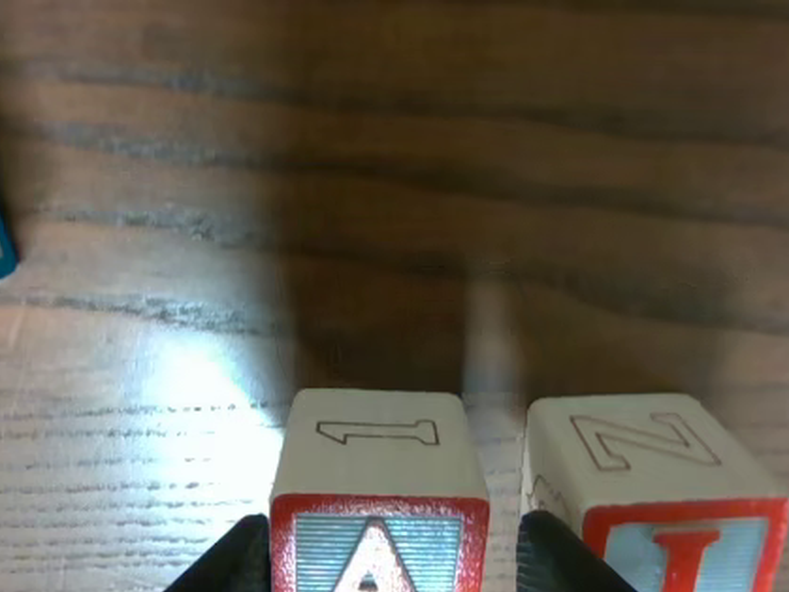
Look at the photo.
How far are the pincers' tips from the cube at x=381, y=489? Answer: 1.7 cm
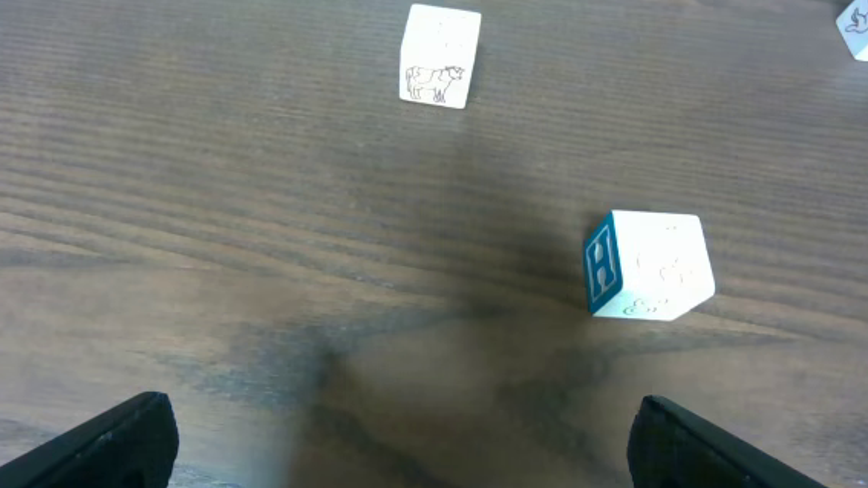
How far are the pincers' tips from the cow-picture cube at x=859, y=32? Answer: 31.4 cm
